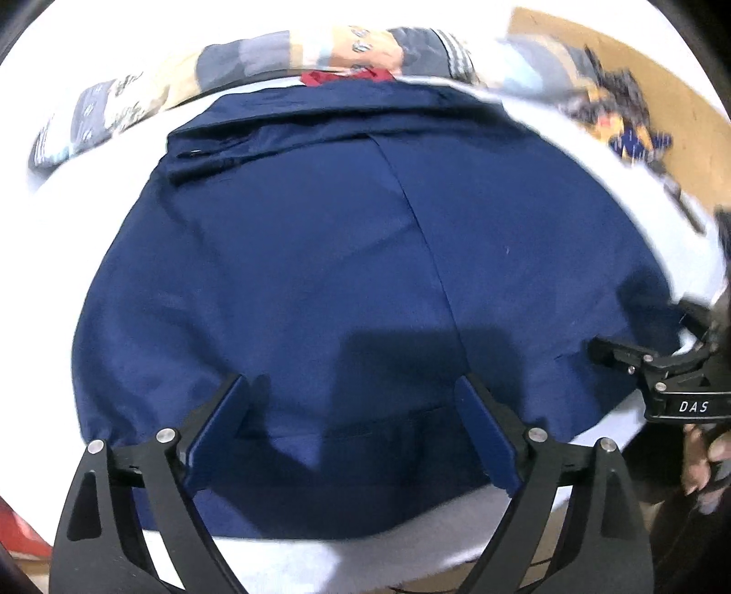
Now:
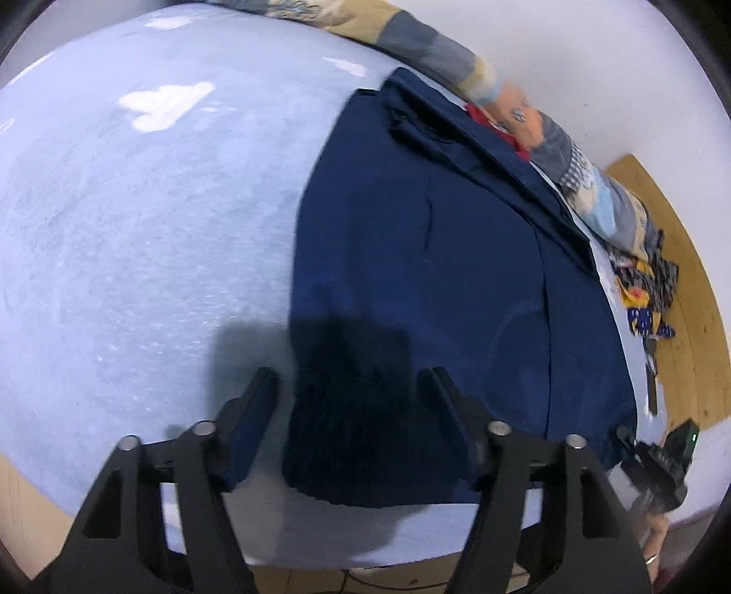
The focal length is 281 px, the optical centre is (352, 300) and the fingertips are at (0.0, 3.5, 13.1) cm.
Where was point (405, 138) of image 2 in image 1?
[183, 176]
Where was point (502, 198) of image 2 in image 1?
[325, 139]
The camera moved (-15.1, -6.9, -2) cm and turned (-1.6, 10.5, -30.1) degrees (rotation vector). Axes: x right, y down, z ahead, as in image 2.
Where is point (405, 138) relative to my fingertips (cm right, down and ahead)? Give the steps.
In image 1: (183, 176)
Lens distortion: too large to triangulate
Depth by eye ≈ 21.3 cm
Right of the camera ≈ 4.7 cm
Down from the camera ≈ -14.1 cm
From the fingertips = (right, down, depth) − fingertips = (4.7, -14.1, 21.3) − (0.0, 3.5, 13.1) = (4.7, -17.6, 8.2) cm
Between the fingers? no
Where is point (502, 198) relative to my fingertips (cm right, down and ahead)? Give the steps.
In image 1: (325, 139)
Lens distortion: too large to triangulate
Depth by eye ≈ 25.8 cm
Right of the camera ≈ 16.3 cm
Down from the camera ≈ -11.0 cm
From the fingertips = (right, down, depth) − fingertips = (16.3, -11.0, 25.8) − (0.0, 3.5, 13.1) = (16.3, -14.5, 12.7) cm
Between the fingers? no
